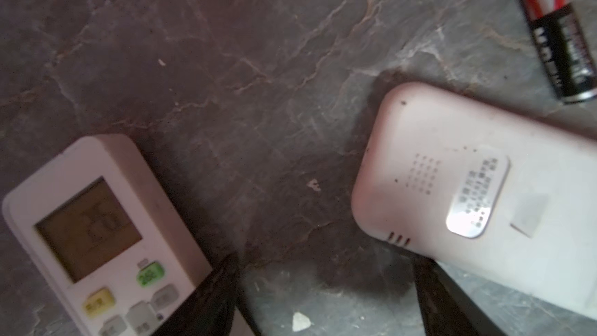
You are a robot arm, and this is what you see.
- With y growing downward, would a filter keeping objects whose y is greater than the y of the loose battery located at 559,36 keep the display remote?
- Yes
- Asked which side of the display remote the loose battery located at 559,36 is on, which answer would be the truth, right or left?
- Right
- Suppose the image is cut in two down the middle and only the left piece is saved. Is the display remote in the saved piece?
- Yes
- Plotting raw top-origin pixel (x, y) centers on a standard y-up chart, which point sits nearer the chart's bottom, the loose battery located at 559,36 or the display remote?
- The loose battery
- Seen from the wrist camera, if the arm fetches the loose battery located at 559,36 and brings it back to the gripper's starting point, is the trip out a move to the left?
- No
